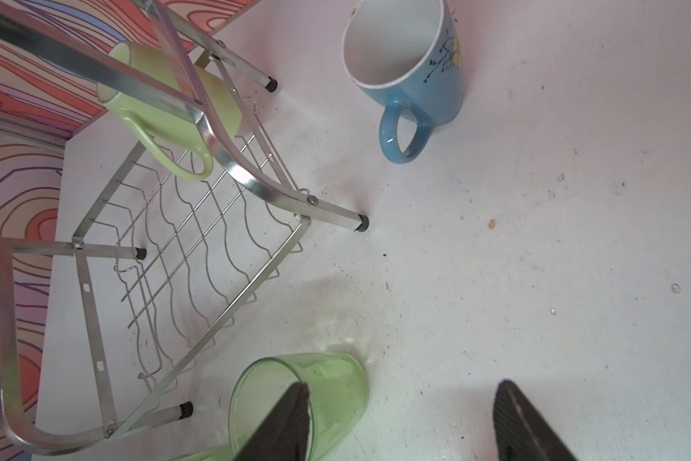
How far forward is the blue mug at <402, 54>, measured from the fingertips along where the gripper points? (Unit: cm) 26.1 cm
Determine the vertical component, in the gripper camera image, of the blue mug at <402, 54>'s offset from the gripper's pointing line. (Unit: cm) up: 6.7 cm
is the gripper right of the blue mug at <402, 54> no
